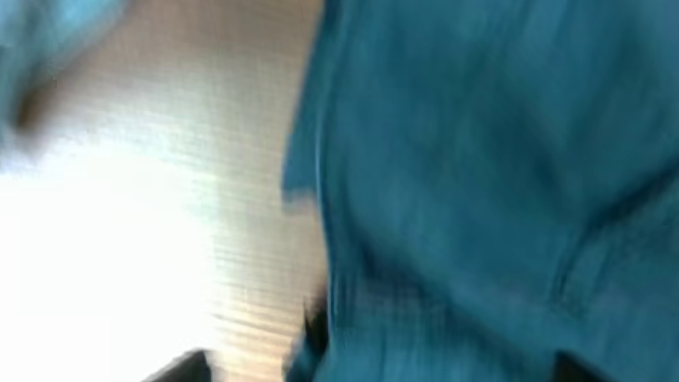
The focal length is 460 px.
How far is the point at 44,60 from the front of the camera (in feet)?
0.542

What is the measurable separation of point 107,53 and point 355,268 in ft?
0.397

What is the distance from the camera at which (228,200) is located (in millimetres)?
187

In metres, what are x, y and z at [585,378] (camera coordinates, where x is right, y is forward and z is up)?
(0.041, 0.073, -0.032)

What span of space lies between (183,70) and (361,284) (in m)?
0.106

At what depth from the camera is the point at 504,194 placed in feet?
0.592

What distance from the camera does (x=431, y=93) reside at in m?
0.173

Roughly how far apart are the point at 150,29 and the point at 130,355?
13.2cm

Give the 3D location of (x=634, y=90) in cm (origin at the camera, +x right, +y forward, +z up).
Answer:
(11.4, 17.0, 3.9)

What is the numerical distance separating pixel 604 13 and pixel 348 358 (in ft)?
0.555

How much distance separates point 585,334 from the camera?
0.628 feet

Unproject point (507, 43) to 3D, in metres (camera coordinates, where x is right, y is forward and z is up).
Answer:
(0.062, 0.166, 0.054)

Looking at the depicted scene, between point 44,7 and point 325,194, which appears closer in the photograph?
point 44,7

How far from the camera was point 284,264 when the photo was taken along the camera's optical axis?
0.193 m

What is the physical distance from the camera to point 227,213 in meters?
0.188

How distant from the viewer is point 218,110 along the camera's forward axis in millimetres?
179

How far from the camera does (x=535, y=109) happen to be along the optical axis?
0.565ft

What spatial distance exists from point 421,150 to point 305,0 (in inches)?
2.71

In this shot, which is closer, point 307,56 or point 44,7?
point 44,7

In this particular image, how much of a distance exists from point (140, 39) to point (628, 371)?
0.797 ft
